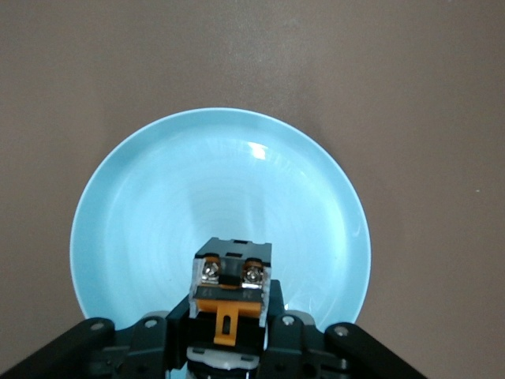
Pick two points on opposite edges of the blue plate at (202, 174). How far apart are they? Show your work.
Real span ≈ 17.5 cm
Edge pixels: (75, 217), (365, 219)
Span in the image = √((365 − 75)² + (219 − 217)²) = 290 px
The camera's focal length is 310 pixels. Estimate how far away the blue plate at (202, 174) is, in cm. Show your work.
Depth = focal length × real span ÷ span in the image = 310 × 17.5 ÷ 290 = 18.7 cm
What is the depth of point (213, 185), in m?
0.20
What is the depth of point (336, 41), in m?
0.19
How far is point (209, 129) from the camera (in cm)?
18.8
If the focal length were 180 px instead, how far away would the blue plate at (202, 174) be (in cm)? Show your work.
Depth = focal length × real span ÷ span in the image = 180 × 17.5 ÷ 290 = 10.9 cm
